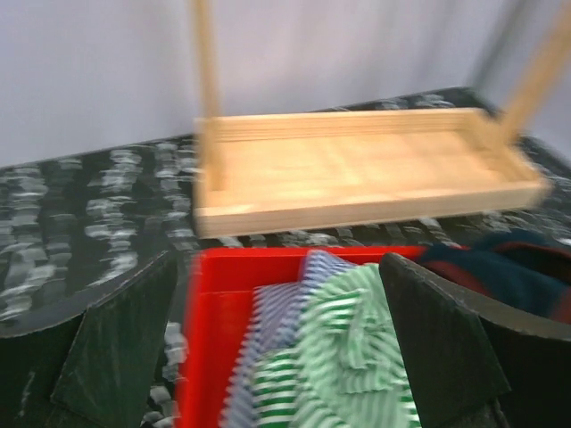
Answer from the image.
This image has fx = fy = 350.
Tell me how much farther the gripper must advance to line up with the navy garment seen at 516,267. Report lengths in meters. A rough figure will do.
0.10 m.
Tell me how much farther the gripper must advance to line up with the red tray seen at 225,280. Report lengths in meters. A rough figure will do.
0.14 m.
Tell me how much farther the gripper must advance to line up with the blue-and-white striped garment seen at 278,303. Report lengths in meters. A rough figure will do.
0.10 m.
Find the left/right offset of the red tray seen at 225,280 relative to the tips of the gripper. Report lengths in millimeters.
Left by 78 mm.
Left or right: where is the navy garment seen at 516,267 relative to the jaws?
Right.
